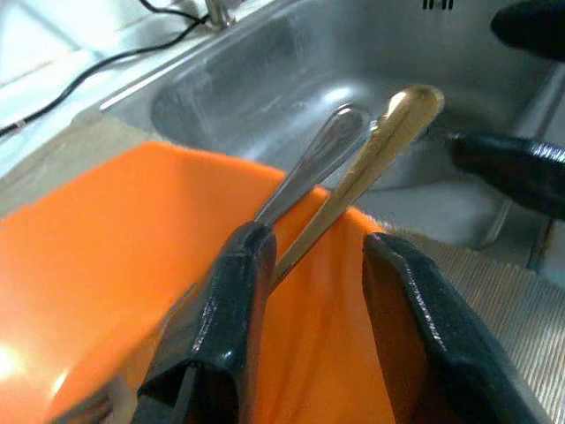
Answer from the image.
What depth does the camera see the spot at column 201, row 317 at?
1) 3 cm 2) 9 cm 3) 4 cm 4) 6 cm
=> 4
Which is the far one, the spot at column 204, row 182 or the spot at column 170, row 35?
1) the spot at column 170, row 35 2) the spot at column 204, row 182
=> 1
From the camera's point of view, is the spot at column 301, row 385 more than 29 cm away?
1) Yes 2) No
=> 2
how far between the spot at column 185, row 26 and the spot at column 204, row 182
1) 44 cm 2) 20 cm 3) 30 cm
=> 1
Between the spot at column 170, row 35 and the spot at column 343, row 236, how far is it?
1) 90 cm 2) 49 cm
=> 2
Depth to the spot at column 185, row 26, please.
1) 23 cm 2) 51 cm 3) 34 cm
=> 2
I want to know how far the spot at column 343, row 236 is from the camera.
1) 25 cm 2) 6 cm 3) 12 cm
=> 3
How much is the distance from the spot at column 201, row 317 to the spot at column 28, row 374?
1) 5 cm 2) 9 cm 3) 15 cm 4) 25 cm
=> 3
